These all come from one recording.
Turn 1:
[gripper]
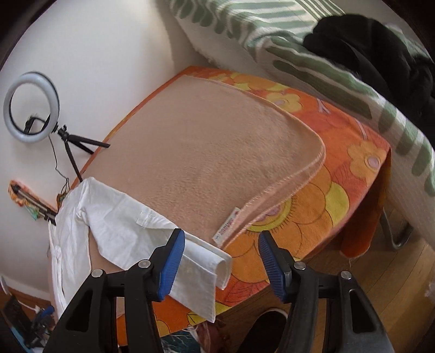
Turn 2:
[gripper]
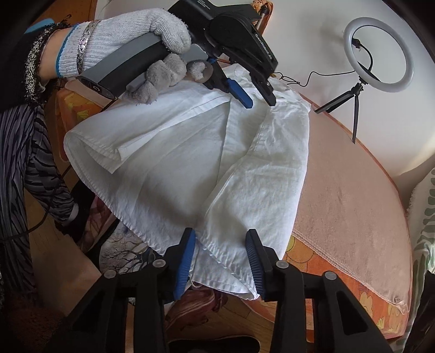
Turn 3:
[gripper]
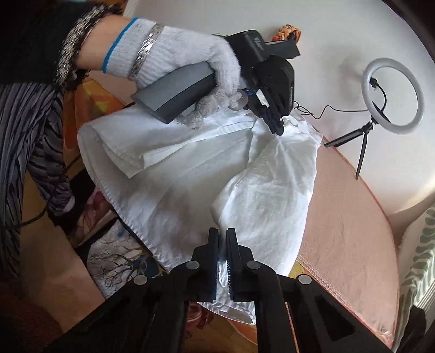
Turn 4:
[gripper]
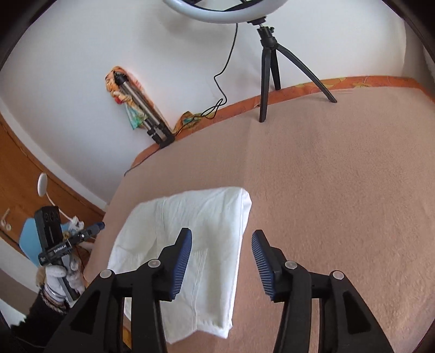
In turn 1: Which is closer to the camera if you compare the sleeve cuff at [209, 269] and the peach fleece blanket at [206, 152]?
sleeve cuff

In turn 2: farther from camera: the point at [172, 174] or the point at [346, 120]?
point at [346, 120]

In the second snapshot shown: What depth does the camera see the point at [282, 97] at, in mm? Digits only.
299

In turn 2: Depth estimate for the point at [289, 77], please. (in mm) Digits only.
519

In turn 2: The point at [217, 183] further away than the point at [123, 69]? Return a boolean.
True

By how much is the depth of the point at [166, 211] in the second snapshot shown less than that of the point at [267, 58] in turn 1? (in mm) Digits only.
129

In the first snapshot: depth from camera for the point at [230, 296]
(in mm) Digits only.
127

